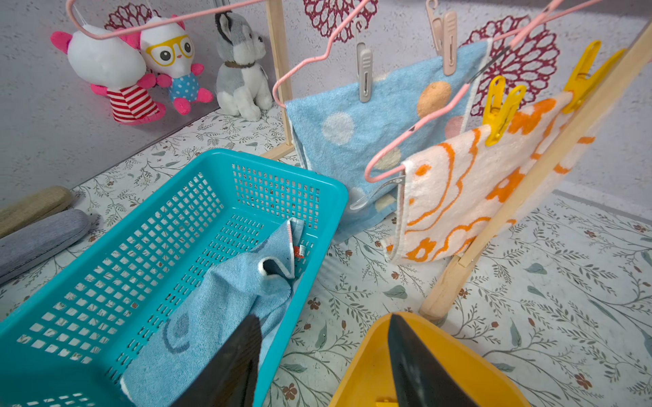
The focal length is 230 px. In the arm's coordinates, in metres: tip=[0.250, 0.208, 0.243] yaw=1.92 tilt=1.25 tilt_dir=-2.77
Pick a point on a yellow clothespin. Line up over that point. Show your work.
Yellow clothespin: pixel (499, 112)
Where the gripper would land: (332, 393)
Offset right in the image ≈ 0.147 m
Offset up in the image ≈ 0.156 m
Image right, in the arm's axes = (cos(yaw), sin(yaw)) = (cos(1.92), sin(1.92)) = (-0.342, 0.940)
Image up, in the arm's axes = (-sin(yaw), cos(yaw)) = (-0.940, -0.342)
Move = offset right * image right + offset up * image up = 0.147 * (-0.342, 0.940) + 0.156 * (-0.940, -0.342) = (-0.197, 0.085) m
Goal = tip + move = (0.250, 0.208) + (-0.197, 0.085) = (0.053, 0.293) m
Length of the move = sqrt((-0.197)^2 + 0.085^2) = 0.215 m
Lined up before moving (within 0.02 m)? 0.215 >= 0.02, so no
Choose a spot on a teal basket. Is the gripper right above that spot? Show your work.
Teal basket: pixel (73, 336)
Where the gripper would land: (332, 393)
Offset right in the image ≈ -0.291 m
Offset up in the image ≈ 0.044 m
Image right, in the arm's axes = (cos(yaw), sin(yaw)) = (cos(1.92), sin(1.92)) = (-0.342, 0.940)
Image up, in the arm's axes = (-sin(yaw), cos(yaw)) = (-0.940, -0.342)
Move = offset right * image right + offset up * image up = -0.291 * (-0.342, 0.940) + 0.044 * (-0.940, -0.342) = (0.058, -0.289) m
Goal = tip + move = (0.250, 0.208) + (0.058, -0.289) = (0.308, -0.081) m
Length of the move = sqrt(0.058^2 + (-0.289)^2) = 0.295 m
Lined up (within 0.02 m)? 0.295 >= 0.02, so no
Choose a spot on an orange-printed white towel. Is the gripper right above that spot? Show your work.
Orange-printed white towel: pixel (463, 177)
Where the gripper would land: (332, 393)
Offset right in the image ≈ 0.138 m
Offset up in the image ≈ 0.152 m
Image right, in the arm's axes = (cos(yaw), sin(yaw)) = (cos(1.92), sin(1.92)) = (-0.342, 0.940)
Image up, in the arm's axes = (-sin(yaw), cos(yaw)) = (-0.940, -0.342)
Move = offset right * image right + offset up * image up = 0.138 * (-0.342, 0.940) + 0.152 * (-0.940, -0.342) = (-0.190, 0.078) m
Goal = tip + move = (0.250, 0.208) + (-0.190, 0.078) = (0.060, 0.286) m
Length of the move = sqrt((-0.190)^2 + 0.078^2) = 0.205 m
Lined up (within 0.02 m)? 0.205 >= 0.02, so no
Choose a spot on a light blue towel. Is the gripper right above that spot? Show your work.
Light blue towel: pixel (342, 129)
Where the gripper would land: (332, 393)
Offset right in the image ≈ 0.019 m
Offset up in the image ≈ 0.243 m
Image right, in the arm's axes = (cos(yaw), sin(yaw)) = (cos(1.92), sin(1.92)) = (-0.342, 0.940)
Image up, in the arm's axes = (-sin(yaw), cos(yaw)) = (-0.940, -0.342)
Move = offset right * image right + offset up * image up = 0.019 * (-0.342, 0.940) + 0.243 * (-0.940, -0.342) = (-0.235, -0.065) m
Goal = tip + move = (0.250, 0.208) + (-0.235, -0.065) = (0.015, 0.143) m
Length of the move = sqrt((-0.235)^2 + (-0.065)^2) = 0.244 m
Lined up (within 0.02 m)? 0.244 >= 0.02, so no
